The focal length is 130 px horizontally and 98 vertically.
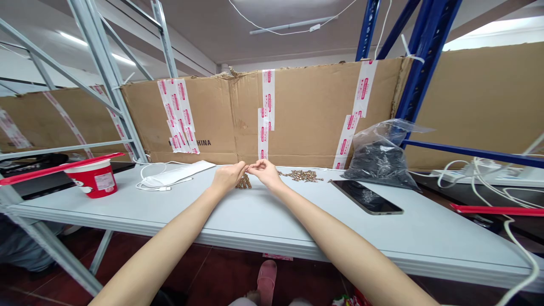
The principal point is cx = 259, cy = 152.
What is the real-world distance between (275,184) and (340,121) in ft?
1.384

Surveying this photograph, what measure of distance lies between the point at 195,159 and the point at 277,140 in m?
0.430

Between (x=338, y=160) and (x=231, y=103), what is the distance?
543 mm

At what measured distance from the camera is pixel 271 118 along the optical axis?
531mm

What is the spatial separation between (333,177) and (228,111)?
0.533 meters

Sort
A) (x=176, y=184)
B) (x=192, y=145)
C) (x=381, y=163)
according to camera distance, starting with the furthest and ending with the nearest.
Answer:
(x=192, y=145) > (x=176, y=184) > (x=381, y=163)

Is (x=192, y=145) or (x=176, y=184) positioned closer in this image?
(x=176, y=184)

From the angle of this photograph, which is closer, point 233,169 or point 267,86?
point 233,169

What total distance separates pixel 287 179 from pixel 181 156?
1.835ft

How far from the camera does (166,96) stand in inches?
22.08

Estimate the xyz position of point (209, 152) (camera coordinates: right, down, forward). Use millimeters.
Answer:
(-243, 1, 648)

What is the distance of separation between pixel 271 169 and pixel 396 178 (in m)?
0.388

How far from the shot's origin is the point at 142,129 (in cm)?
66.2

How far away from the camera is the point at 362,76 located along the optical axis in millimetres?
432

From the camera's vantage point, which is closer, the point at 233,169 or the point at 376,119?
the point at 233,169

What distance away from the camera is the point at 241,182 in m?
0.434

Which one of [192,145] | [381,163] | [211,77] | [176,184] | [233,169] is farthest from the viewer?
[192,145]

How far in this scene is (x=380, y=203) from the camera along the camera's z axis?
0.469 meters

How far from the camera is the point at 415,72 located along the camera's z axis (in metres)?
0.390

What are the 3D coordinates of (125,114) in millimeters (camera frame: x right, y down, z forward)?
(-611, -233, 608)

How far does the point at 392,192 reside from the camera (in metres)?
0.364

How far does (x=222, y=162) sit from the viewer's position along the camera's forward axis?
2.140ft

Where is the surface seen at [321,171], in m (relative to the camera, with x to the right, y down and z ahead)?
(0.248, 0.098, 0.529)
